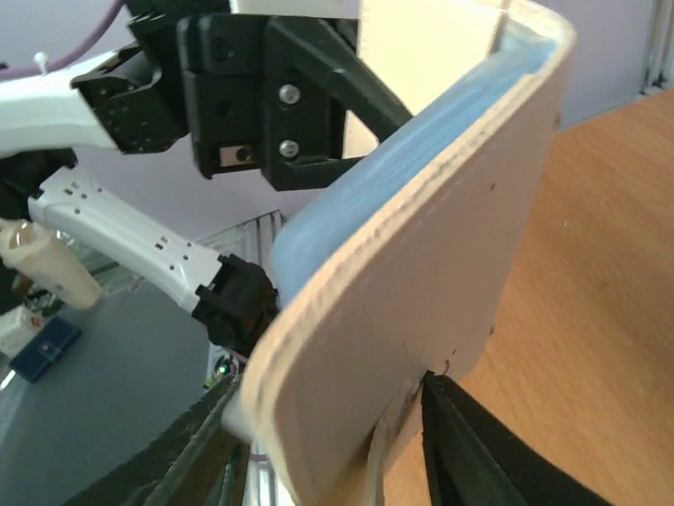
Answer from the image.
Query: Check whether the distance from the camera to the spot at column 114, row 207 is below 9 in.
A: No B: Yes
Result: A
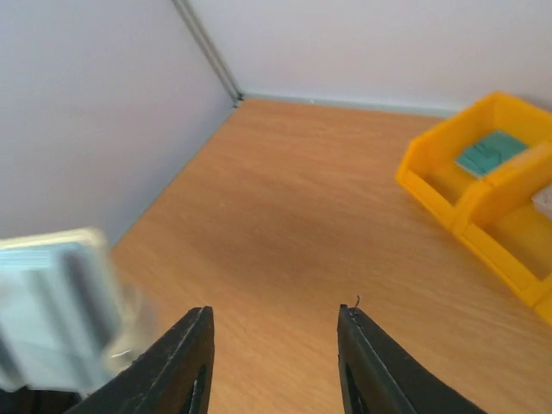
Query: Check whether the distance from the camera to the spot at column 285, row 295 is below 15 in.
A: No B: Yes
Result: A
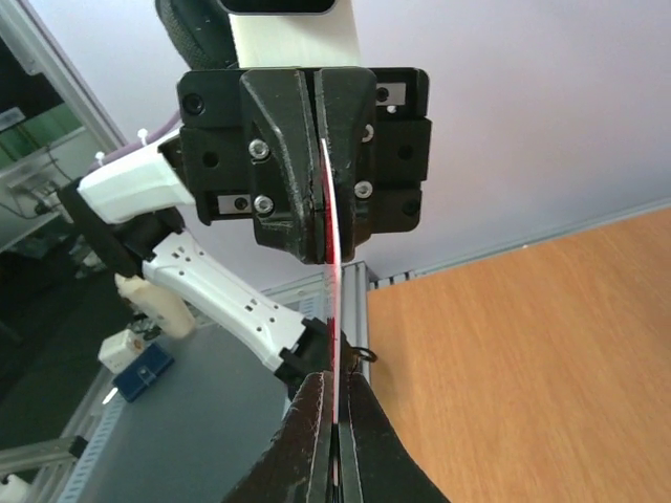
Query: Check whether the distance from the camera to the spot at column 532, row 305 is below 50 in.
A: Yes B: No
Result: A
